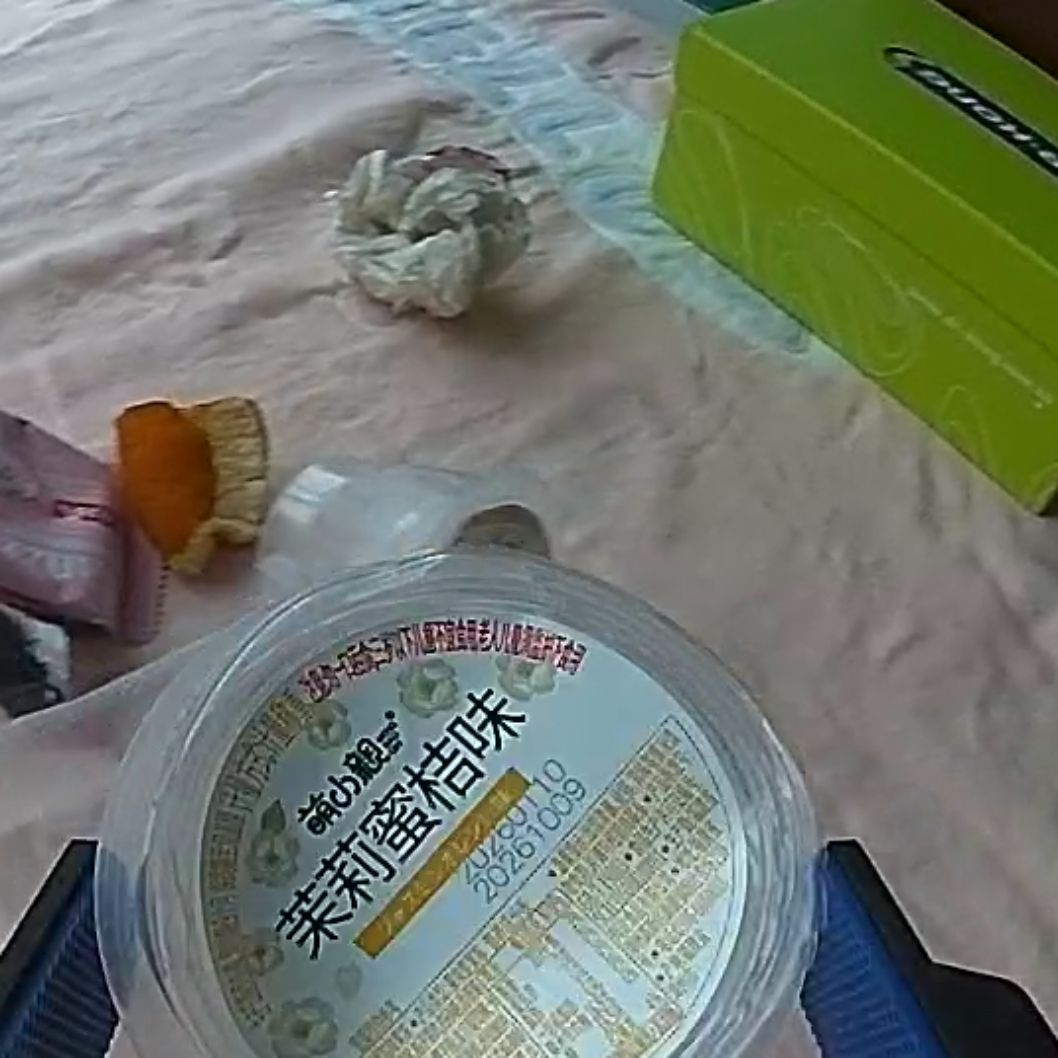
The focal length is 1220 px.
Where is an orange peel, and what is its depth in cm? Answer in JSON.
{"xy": [174, 476], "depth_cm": 30.6}
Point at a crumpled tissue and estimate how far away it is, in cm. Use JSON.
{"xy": [431, 229], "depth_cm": 38.8}
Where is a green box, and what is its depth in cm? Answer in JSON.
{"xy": [934, 239], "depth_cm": 38.1}
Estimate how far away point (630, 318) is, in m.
0.428
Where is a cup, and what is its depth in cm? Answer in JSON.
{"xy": [460, 891], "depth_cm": 11.5}
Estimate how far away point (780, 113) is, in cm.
40.6
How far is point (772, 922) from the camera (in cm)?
11.1
